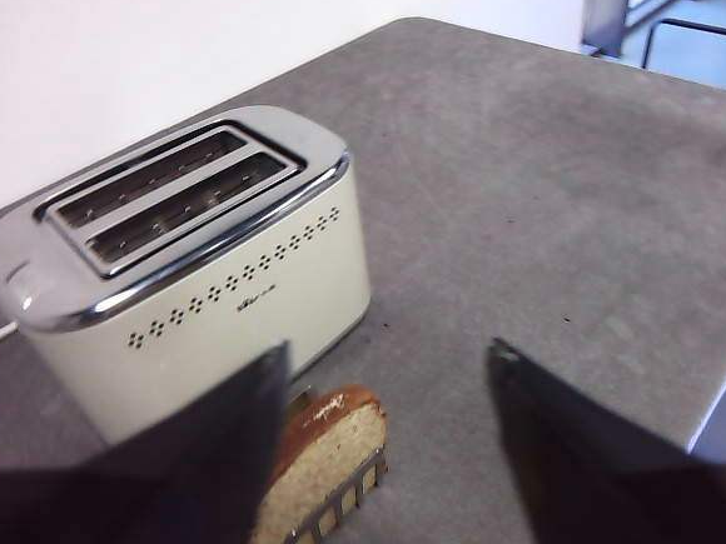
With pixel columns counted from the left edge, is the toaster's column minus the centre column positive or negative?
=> negative
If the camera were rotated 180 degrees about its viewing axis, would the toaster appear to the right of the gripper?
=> yes
